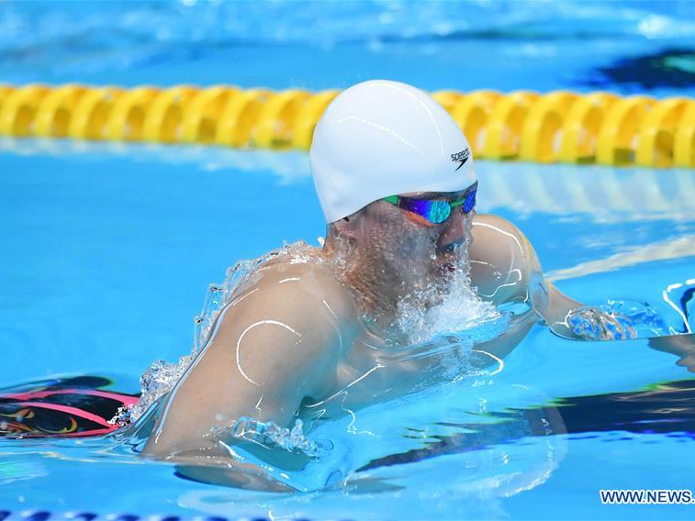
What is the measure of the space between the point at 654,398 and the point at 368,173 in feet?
2.72

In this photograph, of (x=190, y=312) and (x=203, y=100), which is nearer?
(x=190, y=312)

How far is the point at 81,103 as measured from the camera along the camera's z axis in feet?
44.1

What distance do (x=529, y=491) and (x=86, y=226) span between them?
5783mm

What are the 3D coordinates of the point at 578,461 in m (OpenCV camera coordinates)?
(0.46, 0.40, 4.68)

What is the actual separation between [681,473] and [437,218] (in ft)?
2.79

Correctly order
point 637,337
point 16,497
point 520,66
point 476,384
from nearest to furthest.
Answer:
point 16,497, point 476,384, point 637,337, point 520,66

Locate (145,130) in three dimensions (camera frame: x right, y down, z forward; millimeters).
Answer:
(-1110, -714, 12969)

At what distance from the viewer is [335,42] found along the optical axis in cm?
1748

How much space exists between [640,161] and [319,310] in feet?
21.0

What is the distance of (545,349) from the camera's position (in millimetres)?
5972

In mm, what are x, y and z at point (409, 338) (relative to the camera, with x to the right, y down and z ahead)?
(140, 179, 5376)

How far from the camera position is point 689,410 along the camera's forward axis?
509 cm

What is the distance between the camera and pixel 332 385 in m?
5.09

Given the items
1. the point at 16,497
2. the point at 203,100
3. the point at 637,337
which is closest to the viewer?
the point at 16,497

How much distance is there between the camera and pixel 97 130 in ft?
43.2

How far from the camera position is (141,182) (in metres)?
11.4

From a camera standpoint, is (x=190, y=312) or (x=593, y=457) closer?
(x=593, y=457)

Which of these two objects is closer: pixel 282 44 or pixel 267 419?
pixel 267 419

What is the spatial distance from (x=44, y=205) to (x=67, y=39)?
8106 mm

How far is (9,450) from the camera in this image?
5.27 metres

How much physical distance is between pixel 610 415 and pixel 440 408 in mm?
423

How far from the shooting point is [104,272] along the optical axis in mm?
8900
